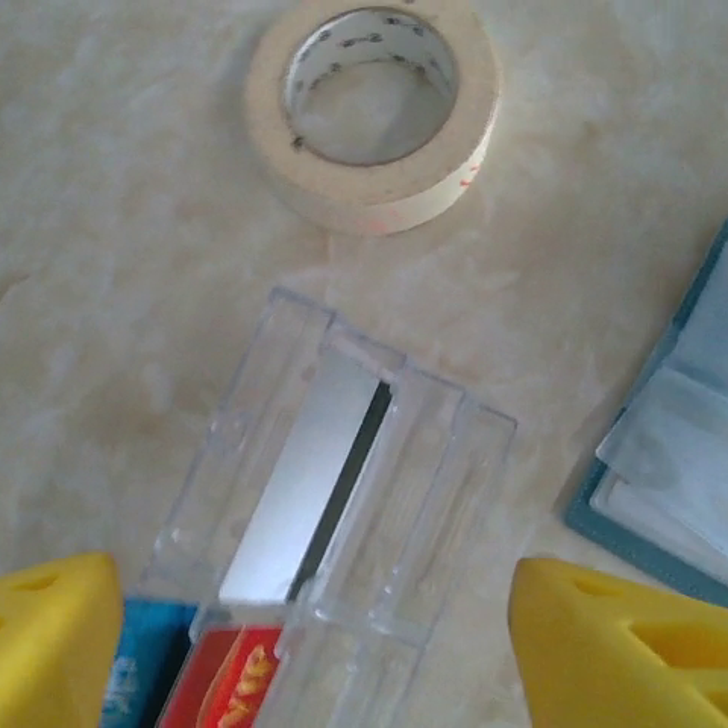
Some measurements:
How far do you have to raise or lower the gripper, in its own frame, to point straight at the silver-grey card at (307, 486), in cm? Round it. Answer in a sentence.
The up/down offset of the silver-grey card at (307, 486) from the tool axis, in gripper coordinates, is 5 centimetres down.
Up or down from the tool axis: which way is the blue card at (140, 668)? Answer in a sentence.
In gripper coordinates, the vertical direction toward the blue card at (140, 668) is down.
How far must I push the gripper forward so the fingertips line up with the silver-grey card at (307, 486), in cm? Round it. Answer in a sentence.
Along where the gripper points, the separation between its tips and the silver-grey card at (307, 486) is 9 centimetres.
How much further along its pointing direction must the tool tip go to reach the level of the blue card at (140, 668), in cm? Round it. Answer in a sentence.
Along the tool axis, the blue card at (140, 668) sits beyond the tool tip by 6 centimetres.
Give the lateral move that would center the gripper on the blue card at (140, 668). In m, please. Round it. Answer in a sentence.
The TCP must translate sideways to align with the blue card at (140, 668), by 0.05 metres left.
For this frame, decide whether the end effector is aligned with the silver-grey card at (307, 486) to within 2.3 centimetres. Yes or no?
No.
